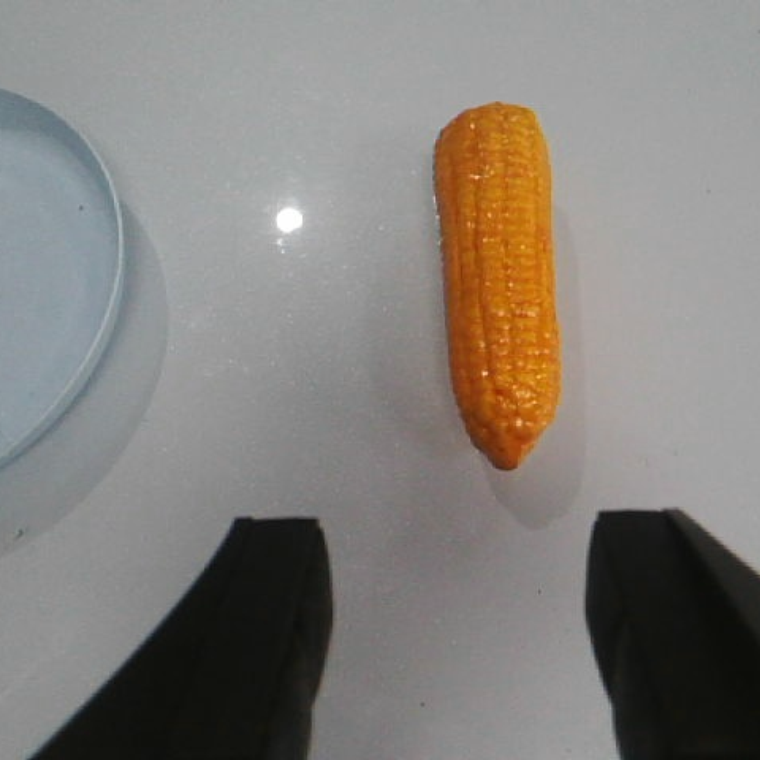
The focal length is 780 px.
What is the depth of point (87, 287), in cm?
31.7
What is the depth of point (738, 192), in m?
0.316
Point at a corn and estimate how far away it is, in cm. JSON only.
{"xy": [497, 279], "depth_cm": 26.3}
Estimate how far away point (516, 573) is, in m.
0.271
